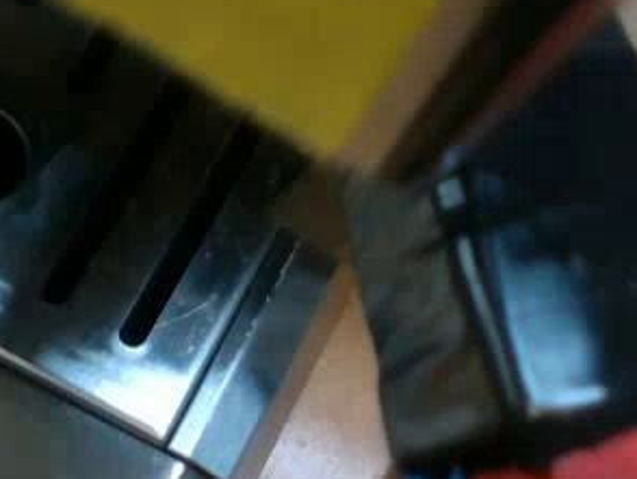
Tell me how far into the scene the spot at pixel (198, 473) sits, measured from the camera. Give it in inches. 9.1in
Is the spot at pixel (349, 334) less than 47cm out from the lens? yes
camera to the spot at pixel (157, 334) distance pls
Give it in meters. 0.234m
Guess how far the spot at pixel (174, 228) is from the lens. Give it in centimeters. 24.1cm
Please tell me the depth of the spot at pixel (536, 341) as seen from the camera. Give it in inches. 4.1in
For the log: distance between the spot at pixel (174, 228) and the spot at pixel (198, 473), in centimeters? 4.5cm
